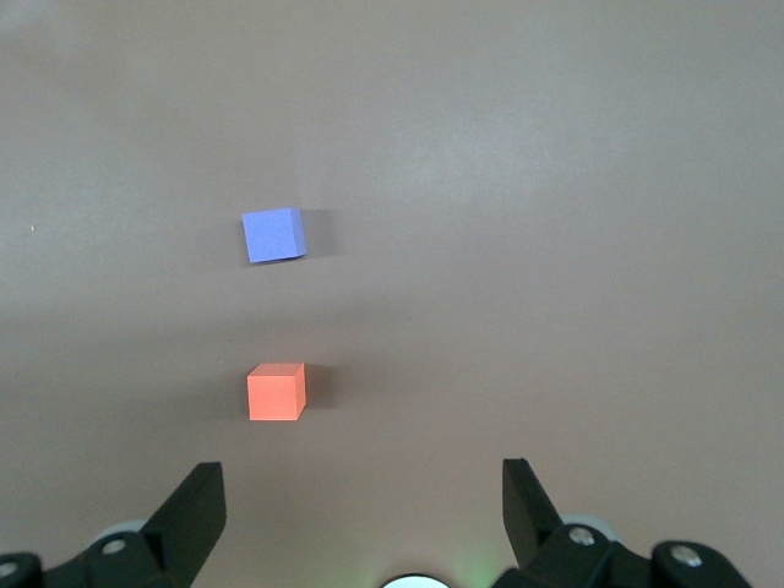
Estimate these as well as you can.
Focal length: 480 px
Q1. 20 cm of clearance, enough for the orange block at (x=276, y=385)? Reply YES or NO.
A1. YES

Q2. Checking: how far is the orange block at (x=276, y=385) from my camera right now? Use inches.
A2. That's 24.1 in.

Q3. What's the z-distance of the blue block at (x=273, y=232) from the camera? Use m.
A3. Its depth is about 0.584 m.

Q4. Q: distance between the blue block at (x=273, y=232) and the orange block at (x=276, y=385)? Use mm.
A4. 196 mm or so.

